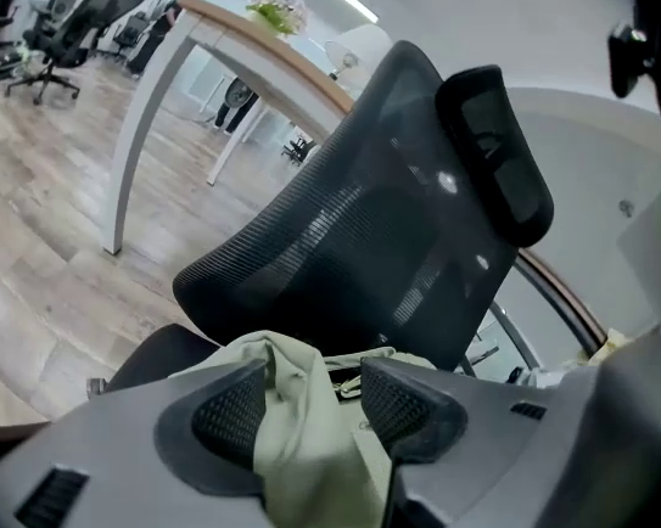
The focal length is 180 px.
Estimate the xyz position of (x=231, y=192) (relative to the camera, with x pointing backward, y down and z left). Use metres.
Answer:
(-1.302, -0.575, 0.779)

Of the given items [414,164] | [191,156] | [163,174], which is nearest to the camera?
[414,164]

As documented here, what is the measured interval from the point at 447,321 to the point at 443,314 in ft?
0.066

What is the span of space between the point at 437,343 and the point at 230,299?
0.324 metres

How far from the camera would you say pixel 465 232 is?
27.4 cm

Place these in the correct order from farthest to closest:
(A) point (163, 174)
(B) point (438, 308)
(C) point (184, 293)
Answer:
(A) point (163, 174), (B) point (438, 308), (C) point (184, 293)

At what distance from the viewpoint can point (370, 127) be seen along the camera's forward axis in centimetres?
18.2

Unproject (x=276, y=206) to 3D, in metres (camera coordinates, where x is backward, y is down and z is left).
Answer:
(-0.163, -0.054, 0.049)

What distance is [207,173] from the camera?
1216 mm

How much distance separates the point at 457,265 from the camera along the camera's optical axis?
0.275 metres

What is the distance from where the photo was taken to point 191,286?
0.171 meters

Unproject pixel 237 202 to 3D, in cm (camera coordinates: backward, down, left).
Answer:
(-127.7, -47.8, 70.5)

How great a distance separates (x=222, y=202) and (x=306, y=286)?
1273 millimetres

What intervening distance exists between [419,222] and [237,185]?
1.680 metres

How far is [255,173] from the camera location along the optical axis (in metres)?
1.951

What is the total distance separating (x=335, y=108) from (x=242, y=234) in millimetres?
313

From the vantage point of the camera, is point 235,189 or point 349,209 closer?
point 349,209

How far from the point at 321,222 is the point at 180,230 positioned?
3.022 feet

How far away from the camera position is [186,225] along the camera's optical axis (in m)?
0.786

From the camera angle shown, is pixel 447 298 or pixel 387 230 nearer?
pixel 387 230

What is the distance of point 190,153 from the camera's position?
1198 mm

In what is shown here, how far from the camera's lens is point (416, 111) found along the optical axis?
0.665ft

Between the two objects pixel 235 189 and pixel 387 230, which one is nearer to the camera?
pixel 387 230
